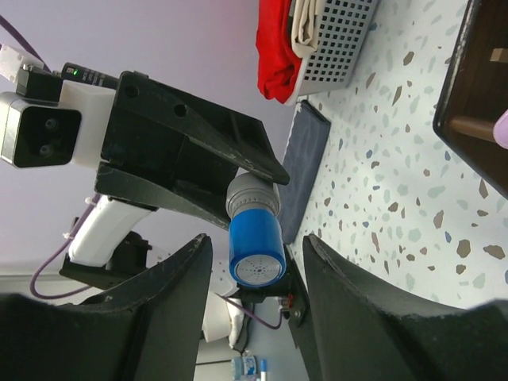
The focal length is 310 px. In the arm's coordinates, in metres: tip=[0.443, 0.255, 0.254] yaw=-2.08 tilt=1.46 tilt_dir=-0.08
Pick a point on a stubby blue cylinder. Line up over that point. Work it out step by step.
Stubby blue cylinder: pixel (256, 249)
Going straight down, the gripper lands at: (257, 232)
Error right in the image: about 0.004 m
Error up in the image: about -0.008 m
Image right, in the arm's axes = (cos(yaw), sin(yaw)) = (cos(-2.08), sin(-2.08)) = (-0.487, -0.873)
Image up, in the arm's axes = (-sin(yaw), cos(yaw)) = (0.873, -0.487)
Move = error right * image right + error up * image up = 0.004 * (-0.487, -0.873) + (-0.008) * (0.873, -0.487) = (-0.009, 0.000) m
Goal = tip + move = (0.443, 0.255) + (-0.009, 0.000) = (0.434, 0.255) m
Length of the move = sqrt((-0.009)^2 + 0.000^2) = 0.009 m
Lined up before the move (within 0.02 m)? 0.009 < 0.02, so yes
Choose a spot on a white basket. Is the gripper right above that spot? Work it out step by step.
White basket: pixel (343, 21)
Going straight down, the gripper lands at: (257, 232)
Error right in the image: about -0.175 m, after correcting for the viewing angle (in raw pixels, the point is right of the landing spot)
Error up in the image: about 0.328 m
Image right, in the arm's axes = (cos(yaw), sin(yaw)) = (cos(-2.08), sin(-2.08)) = (-0.487, -0.873)
Image up, in the arm's axes = (-sin(yaw), cos(yaw)) = (0.873, -0.487)
Move = error right * image right + error up * image up = -0.175 * (-0.487, -0.873) + 0.328 * (0.873, -0.487) = (0.372, -0.007) m
Goal = tip + move = (0.443, 0.255) + (0.372, -0.007) = (0.815, 0.248) m
Length of the move = sqrt(0.372^2 + (-0.007)^2) = 0.372 m
Lined up (within 0.02 m)? 0.372 >= 0.02, so no
